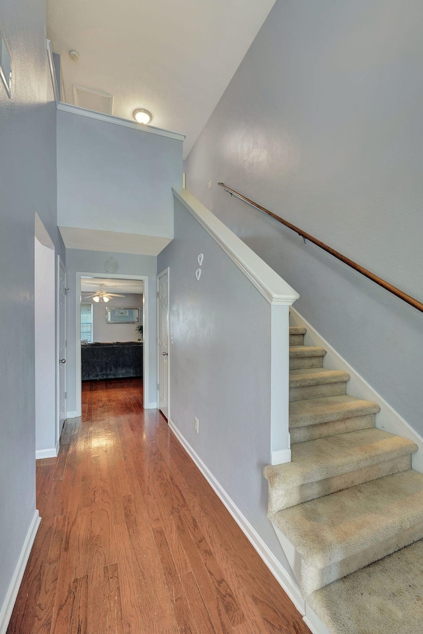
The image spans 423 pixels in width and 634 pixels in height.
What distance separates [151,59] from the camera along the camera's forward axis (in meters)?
3.80

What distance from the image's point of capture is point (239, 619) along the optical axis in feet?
4.18

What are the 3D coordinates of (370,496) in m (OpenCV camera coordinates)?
(0.91, 1.03, 1.57)

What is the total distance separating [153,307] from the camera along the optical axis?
14.4 ft

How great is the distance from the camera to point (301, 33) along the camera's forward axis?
282 centimetres

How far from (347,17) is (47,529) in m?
4.52

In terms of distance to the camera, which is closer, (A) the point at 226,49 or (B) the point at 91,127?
(B) the point at 91,127

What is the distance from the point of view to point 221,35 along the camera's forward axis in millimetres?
3527

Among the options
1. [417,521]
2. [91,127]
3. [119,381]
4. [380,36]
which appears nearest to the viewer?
[417,521]

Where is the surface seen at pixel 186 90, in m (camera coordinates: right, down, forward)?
(-0.39, -3.59, 4.36)

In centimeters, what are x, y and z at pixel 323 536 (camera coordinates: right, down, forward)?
(52, 102, 128)

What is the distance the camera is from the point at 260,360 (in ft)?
5.34

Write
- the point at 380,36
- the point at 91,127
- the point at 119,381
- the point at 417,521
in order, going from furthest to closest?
the point at 119,381
the point at 91,127
the point at 380,36
the point at 417,521

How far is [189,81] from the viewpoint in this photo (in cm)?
419

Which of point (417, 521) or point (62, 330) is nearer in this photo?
point (417, 521)

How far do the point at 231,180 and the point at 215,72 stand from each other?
5.05 ft

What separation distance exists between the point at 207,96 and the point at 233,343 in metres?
4.59

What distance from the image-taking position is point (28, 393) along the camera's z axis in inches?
67.1

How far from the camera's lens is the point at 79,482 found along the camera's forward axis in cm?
236

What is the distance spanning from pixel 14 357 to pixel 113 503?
1.39 metres

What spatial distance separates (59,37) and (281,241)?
12.6 ft

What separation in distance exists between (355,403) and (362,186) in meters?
1.70
